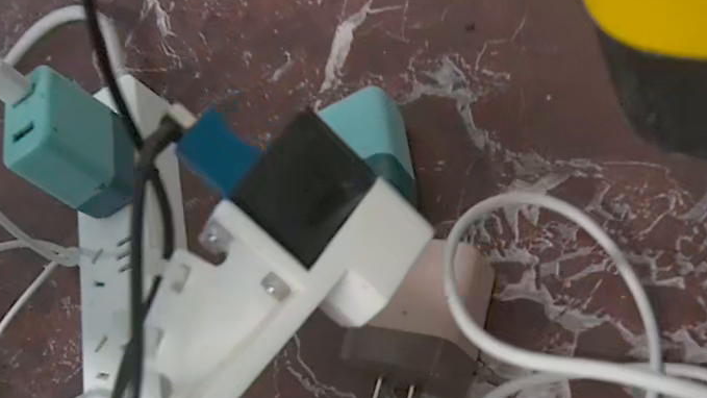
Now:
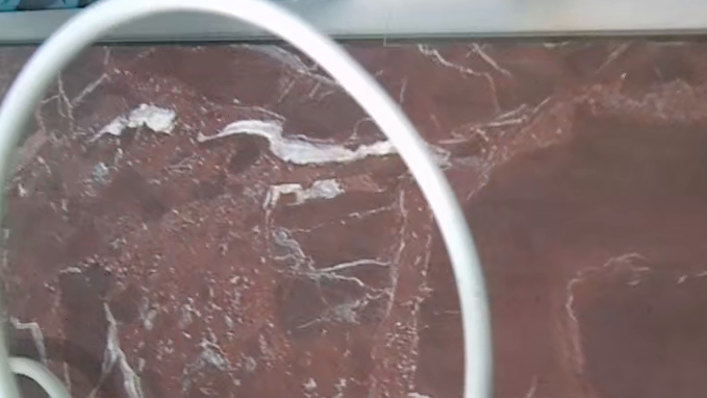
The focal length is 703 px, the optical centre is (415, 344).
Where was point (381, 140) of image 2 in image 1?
out of view
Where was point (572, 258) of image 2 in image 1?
out of view
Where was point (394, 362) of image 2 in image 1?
out of view
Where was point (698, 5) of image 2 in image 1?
out of view
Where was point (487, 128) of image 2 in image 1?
out of view
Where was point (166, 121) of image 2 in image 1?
out of view
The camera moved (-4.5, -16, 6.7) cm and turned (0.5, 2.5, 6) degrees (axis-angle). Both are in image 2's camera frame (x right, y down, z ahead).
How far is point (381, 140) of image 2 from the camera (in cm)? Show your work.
Match in image 1: out of view, so can't triangulate
Estimated depth ≈ 28.1 cm
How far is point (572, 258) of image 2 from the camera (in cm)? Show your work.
Match in image 1: out of view, so can't triangulate
Estimated depth ≈ 23.5 cm
